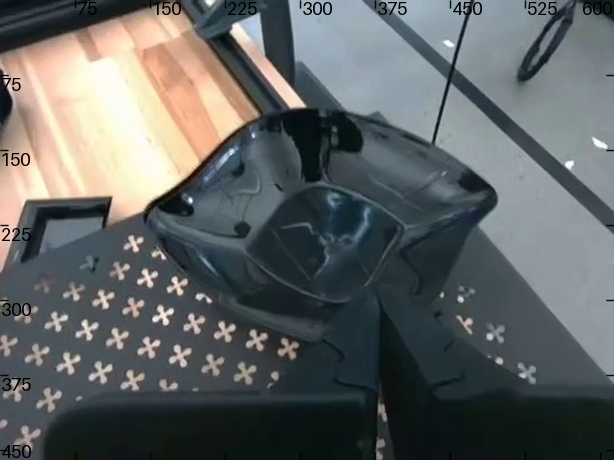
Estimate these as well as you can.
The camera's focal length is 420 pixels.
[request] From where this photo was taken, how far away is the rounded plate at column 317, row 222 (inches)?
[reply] 5.3 in
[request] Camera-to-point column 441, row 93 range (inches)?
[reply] 59.7 in
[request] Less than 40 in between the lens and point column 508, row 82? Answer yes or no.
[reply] no
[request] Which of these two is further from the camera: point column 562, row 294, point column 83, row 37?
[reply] point column 562, row 294
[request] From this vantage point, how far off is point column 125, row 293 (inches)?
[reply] 5.9 in
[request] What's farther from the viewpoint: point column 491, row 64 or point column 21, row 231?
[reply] point column 491, row 64
